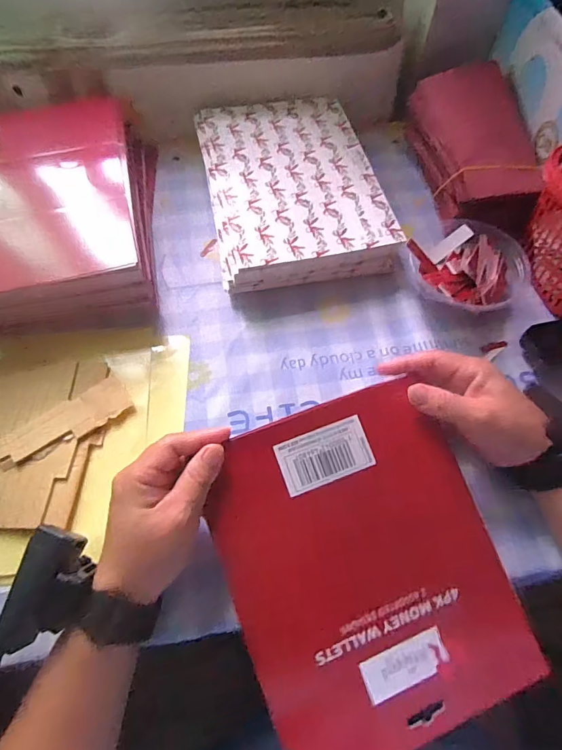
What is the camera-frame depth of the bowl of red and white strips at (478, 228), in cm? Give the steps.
Opposite edges: (404, 266), (528, 266)
Physical size across the view ~ 13.0 cm
Apparent size = 528 - 404 = 124 px
Focal length ~ 430 px
Depth = focal length * physical size / apparent size = 430 * 13.0 / 124 = 45.1 cm
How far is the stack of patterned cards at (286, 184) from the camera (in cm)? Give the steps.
Opposite edges: (219, 258), (404, 232)
Physical size across the view ~ 22.0 cm
Apparent size = sqrt((404 - 219)**2 + (258 - 232)**2) = 187 px
Depth = focal length * physical size / apparent size = 430 * 22.0 / 187 = 50.6 cm
